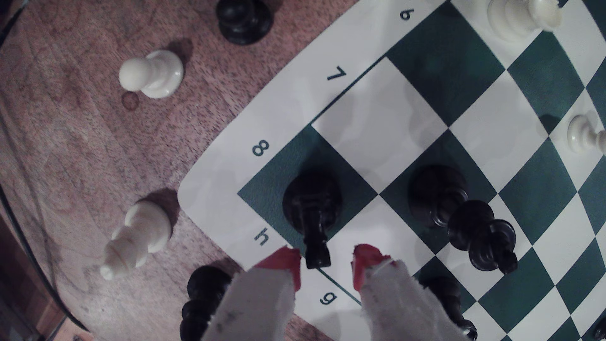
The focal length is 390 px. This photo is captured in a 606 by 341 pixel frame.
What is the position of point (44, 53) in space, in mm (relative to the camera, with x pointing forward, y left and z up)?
(121, 124, 57)

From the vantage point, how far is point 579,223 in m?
0.151

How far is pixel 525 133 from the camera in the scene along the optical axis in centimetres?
13.9

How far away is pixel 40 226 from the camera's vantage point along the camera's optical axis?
0.143 meters

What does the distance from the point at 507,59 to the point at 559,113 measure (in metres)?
0.037

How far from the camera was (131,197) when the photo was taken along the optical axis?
0.140 meters

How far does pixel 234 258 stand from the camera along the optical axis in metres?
0.147

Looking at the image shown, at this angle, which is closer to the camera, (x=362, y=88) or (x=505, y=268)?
(x=505, y=268)

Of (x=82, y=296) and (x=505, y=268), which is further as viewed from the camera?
(x=82, y=296)

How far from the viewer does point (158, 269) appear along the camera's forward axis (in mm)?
149

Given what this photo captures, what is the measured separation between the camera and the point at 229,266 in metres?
0.149

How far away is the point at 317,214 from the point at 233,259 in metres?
0.048

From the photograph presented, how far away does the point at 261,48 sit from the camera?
12.9 centimetres

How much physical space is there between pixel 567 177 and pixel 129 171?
190mm

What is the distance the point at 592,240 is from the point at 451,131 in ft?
0.369

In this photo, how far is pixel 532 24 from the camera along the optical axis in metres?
0.105

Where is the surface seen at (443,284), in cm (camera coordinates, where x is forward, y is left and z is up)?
(15.0, -5.2, -4.4)

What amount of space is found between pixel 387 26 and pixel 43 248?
190 millimetres

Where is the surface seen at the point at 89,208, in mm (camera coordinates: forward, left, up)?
(141, 99, -13)

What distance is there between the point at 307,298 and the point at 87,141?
0.113 m
